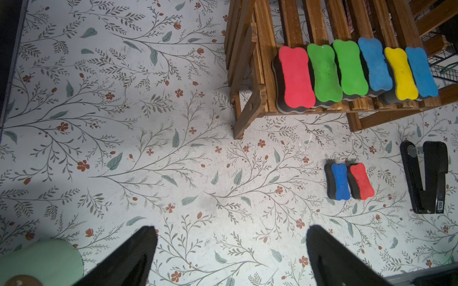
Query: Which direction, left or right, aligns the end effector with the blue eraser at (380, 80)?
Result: Looks like right.
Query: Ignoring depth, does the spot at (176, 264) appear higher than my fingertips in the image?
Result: No.
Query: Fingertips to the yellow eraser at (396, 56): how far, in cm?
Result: The gap is 29.3 cm.
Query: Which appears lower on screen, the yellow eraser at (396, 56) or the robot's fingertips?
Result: In the image, the robot's fingertips appear lower than the yellow eraser at (396, 56).
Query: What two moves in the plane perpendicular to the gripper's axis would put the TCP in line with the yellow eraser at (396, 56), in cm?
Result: The gripper should go 22.0 cm to the right and 8.8 cm up.
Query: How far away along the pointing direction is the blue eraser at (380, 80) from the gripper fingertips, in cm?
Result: Roughly 14.9 cm.
